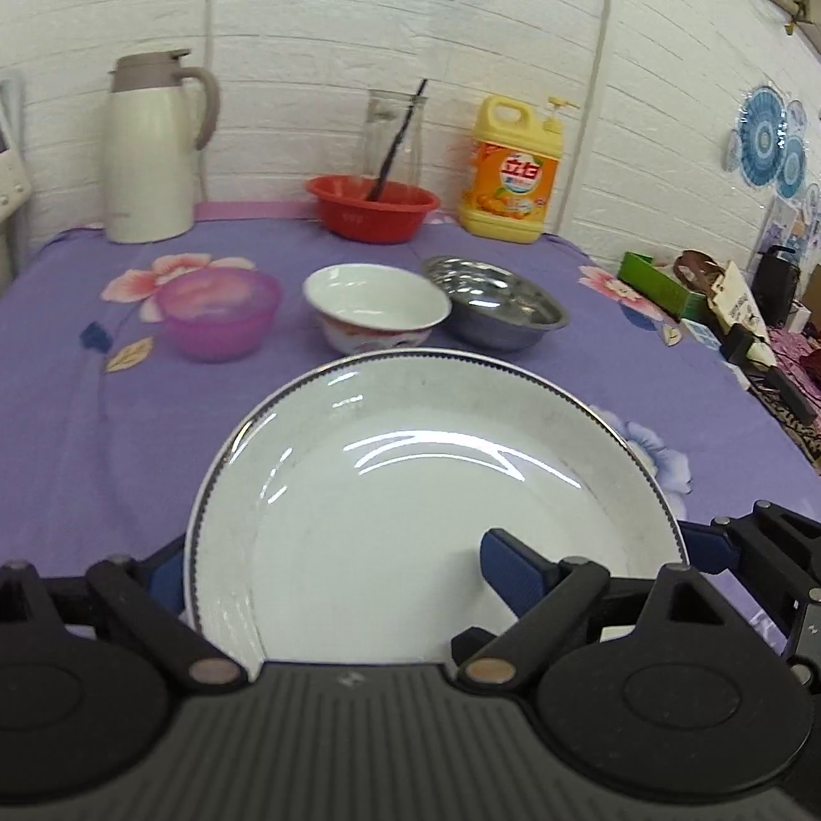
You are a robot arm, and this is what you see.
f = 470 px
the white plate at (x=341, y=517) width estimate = 10.1 cm
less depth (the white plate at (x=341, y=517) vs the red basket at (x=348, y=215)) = The white plate
